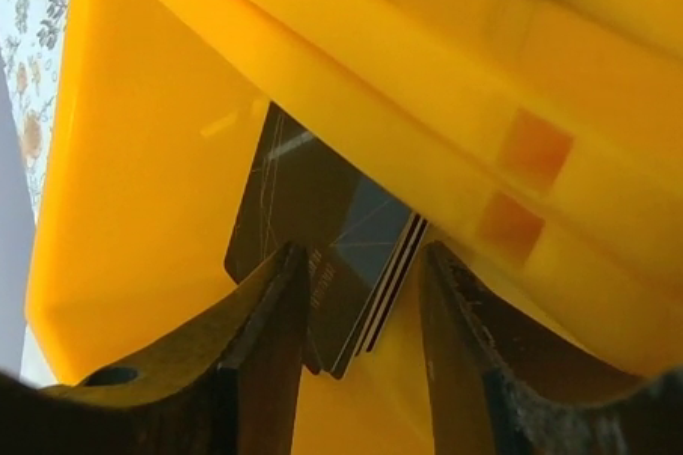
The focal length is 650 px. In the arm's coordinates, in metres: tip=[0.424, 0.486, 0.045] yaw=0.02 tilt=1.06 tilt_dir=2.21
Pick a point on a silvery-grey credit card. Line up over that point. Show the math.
Silvery-grey credit card: at (314, 204)
Where the gripper would land: (407, 248)
Error right in the image ~ -0.030 m
Error up in the image ~ 0.010 m
Image right, in the arm's axes = (cos(yaw), sin(yaw)) = (cos(0.02), sin(0.02)) = (1.000, 0.020)
Image up, in the arm's axes = (-sin(yaw), cos(yaw)) = (-0.020, 1.000)
Move = error right * image right + error up * image up = -0.030 * (1.000, 0.020) + 0.010 * (-0.020, 1.000) = (-0.030, 0.009) m
Goal = tip + move = (0.424, 0.486) + (-0.030, 0.009) = (0.394, 0.495) m
Length of the move = sqrt((-0.030)**2 + 0.009**2) = 0.031 m
Already lined up (within 0.02 m)? 0.031 >= 0.02, so no
